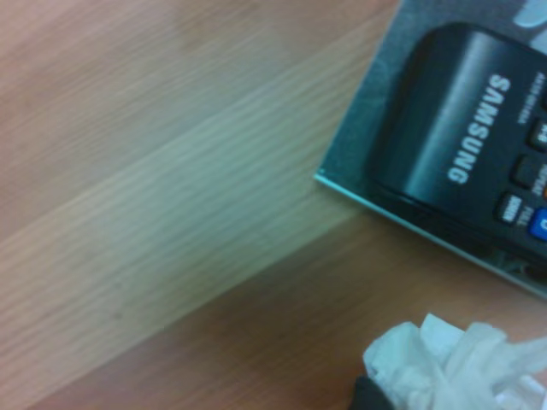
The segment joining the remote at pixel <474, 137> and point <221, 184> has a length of 2.7 in.
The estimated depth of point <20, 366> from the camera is 5.8 in.
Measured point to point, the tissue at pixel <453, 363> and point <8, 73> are 5.9 in apart.
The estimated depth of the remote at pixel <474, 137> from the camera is 4.8 in.
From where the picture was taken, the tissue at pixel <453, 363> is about 5.6 in away.
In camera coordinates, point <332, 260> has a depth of 5.9 in.
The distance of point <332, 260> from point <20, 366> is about 3.7 in.
